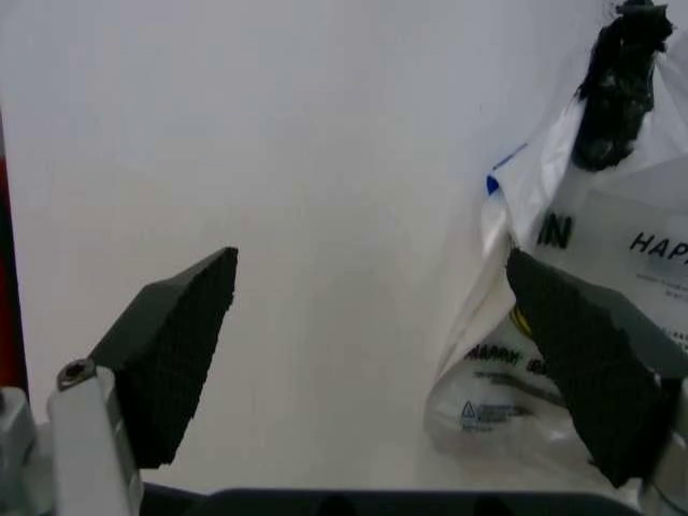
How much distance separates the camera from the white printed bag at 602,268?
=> 43.0 centimetres
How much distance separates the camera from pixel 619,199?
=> 42.1 centimetres
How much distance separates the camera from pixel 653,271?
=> 41.2 centimetres
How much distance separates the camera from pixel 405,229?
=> 47.2 centimetres
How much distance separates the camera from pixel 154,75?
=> 46.0 centimetres
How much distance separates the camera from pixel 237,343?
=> 52.0 centimetres
